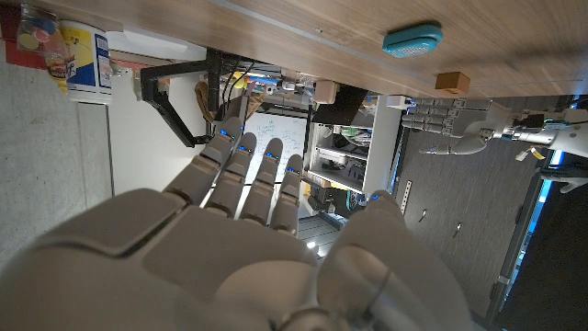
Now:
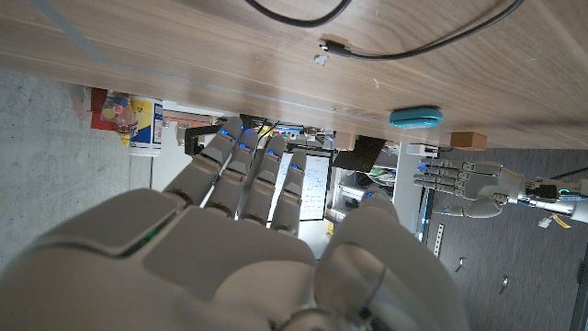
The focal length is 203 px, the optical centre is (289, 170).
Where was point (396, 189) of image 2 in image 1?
[371, 150]
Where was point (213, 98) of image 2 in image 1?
[172, 15]
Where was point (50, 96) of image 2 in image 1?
out of view
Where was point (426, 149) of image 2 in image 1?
[406, 101]
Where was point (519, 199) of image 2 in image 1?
[504, 133]
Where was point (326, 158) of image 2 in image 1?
[303, 119]
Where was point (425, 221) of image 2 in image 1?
[395, 178]
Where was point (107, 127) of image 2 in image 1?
[30, 62]
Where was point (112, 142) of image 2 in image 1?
[47, 89]
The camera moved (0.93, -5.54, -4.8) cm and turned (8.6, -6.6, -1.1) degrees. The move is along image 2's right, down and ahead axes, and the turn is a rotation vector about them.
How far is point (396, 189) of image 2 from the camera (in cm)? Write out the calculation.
Match in image 1: (371, 150)
Lens distortion: small
With the camera's turn undone = (371, 150) rotated by (-8.6, 6.6, 1.1) degrees = (399, 182)
Disparity in y = 182 − 189 = -7 px, too small to triangulate
Estimated depth ≈ 205.5 cm
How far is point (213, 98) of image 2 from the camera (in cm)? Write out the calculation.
Match in image 1: (172, 15)
Lens distortion: small, but non-square pixels can throw off triangulation
Estimated depth ≈ 49.9 cm
